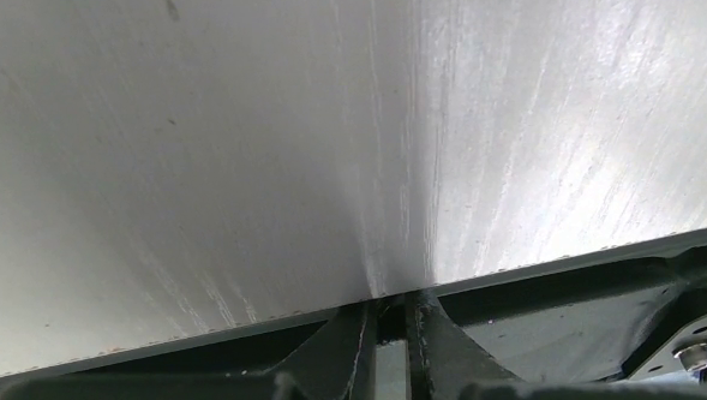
The range from the camera to point (463, 34) is 2.4 inches.
The range from the camera to point (150, 71) is 2.3 inches.
The range from the camera to point (405, 66) is 2.5 inches.
The range from the camera to point (327, 76) is 2.5 inches.
